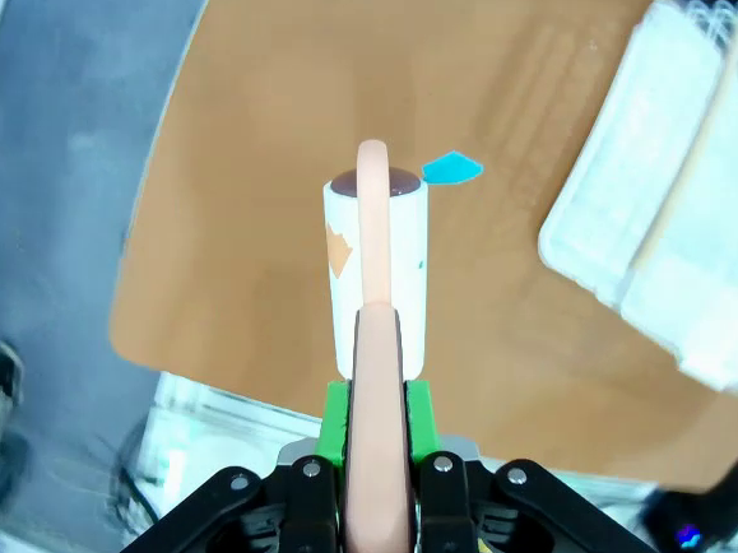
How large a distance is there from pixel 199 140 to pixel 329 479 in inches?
13.93

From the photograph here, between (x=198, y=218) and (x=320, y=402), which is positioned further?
(x=320, y=402)

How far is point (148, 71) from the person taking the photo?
3.415 ft

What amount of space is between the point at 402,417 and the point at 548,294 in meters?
0.414

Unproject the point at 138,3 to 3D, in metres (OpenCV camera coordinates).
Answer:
(-0.608, -0.723, 0.959)

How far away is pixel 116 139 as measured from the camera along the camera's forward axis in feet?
3.591

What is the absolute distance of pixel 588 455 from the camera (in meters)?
0.611

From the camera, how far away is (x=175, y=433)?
21.56 inches

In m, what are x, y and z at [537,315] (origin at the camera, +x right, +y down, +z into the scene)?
(0.188, 0.043, 0.491)

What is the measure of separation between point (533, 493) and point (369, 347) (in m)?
0.066

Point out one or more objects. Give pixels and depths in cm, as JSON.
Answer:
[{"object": "lint roller", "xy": [376, 273], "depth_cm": 15.7}]

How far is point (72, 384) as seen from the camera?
1.360 metres

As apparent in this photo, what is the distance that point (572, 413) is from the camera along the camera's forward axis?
565 mm

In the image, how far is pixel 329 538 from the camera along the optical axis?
0.077 metres

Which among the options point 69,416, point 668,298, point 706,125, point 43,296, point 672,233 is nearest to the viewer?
point 706,125

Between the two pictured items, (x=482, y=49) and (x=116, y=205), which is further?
(x=116, y=205)

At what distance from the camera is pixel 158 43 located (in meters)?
1.015

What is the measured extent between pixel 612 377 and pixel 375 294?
527 millimetres
